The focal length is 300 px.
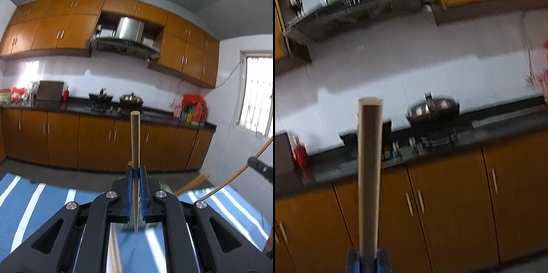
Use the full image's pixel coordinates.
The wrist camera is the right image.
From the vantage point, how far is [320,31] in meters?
1.688

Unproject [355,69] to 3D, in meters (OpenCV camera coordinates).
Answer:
(-0.363, -0.461, 1.934)

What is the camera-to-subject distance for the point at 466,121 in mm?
1952

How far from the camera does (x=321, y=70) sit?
1932mm

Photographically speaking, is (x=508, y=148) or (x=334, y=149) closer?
(x=508, y=148)

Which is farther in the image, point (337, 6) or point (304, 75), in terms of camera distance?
point (304, 75)

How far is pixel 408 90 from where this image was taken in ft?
6.396

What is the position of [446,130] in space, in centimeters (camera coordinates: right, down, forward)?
(20.2, -3.7, 168.9)

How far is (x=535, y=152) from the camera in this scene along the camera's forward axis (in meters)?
1.417

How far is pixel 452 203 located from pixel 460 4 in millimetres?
1096

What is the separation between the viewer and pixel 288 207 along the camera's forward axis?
1.425 meters

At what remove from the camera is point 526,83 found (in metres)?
1.945

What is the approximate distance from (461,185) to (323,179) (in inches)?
27.45

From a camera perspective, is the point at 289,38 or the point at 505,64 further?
the point at 505,64

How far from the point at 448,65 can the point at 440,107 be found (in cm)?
48.7

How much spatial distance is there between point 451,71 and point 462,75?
0.254 feet

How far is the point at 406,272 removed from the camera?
1.482 metres

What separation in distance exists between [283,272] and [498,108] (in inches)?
67.50

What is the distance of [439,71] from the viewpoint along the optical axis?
1940mm

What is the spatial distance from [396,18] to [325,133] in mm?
923

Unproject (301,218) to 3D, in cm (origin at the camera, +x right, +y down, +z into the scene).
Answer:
(-57.5, 42.4, 143.4)

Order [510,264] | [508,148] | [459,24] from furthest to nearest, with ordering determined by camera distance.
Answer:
[459,24] → [510,264] → [508,148]

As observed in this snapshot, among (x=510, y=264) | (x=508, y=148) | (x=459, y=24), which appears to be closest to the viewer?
(x=508, y=148)
